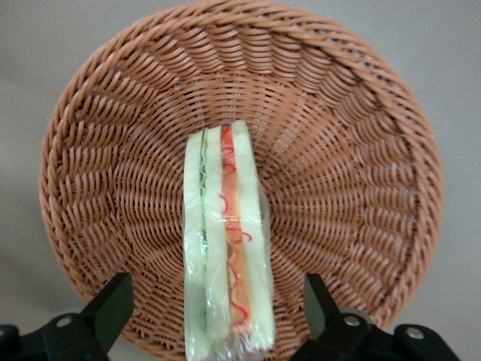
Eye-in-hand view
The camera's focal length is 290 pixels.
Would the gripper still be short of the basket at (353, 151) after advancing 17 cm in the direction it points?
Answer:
no
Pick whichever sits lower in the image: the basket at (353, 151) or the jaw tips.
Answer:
the jaw tips
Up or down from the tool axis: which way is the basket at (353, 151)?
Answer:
up
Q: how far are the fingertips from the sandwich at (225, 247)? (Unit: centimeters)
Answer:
1.8 cm
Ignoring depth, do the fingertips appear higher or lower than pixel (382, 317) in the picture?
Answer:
higher
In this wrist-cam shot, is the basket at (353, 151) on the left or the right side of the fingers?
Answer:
right
